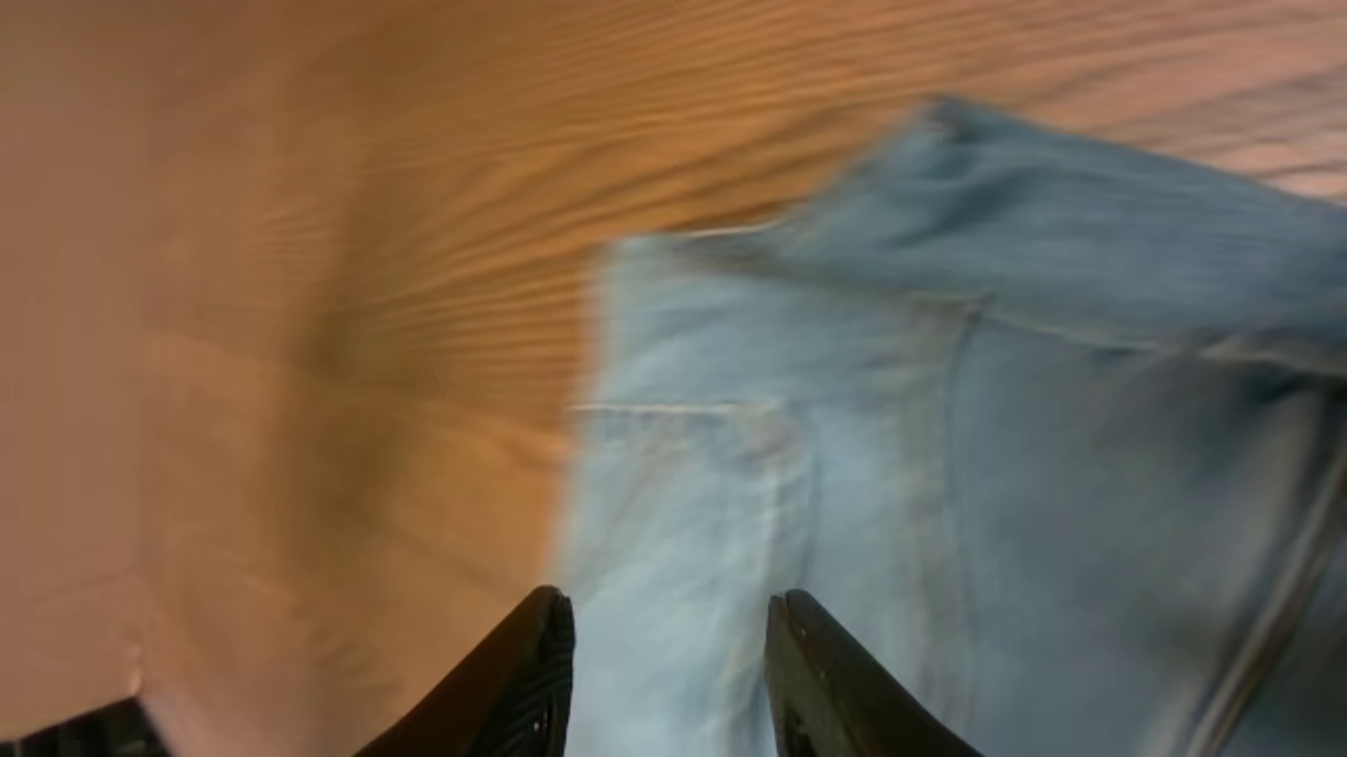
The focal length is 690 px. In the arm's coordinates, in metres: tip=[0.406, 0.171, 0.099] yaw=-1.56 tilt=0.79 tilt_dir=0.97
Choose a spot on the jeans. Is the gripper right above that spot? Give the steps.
Jeans: at (960, 411)
Going straight down, the gripper lands at: (934, 504)
Error right in the picture ≈ 0.006 m
Error up in the picture ≈ 0.026 m
Picture right, in the arm's axes = (cos(yaw), sin(yaw)) = (cos(-1.56), sin(-1.56)) = (0.011, -1.000)
Picture up, in the arm's axes = (-sin(yaw), cos(yaw)) = (1.000, 0.011)
Move = error right × picture right + error up × picture up = 0.006 × (0.011, -1.000) + 0.026 × (1.000, 0.011) = (0.026, -0.006) m
Goal = tip + move = (0.406, 0.171) + (0.026, -0.006) = (0.432, 0.165) m
Length of the move = √(0.026² + (-0.006)²) = 0.027 m
Lined up (within 0.02 m)? 0.027 ≥ 0.02, so no
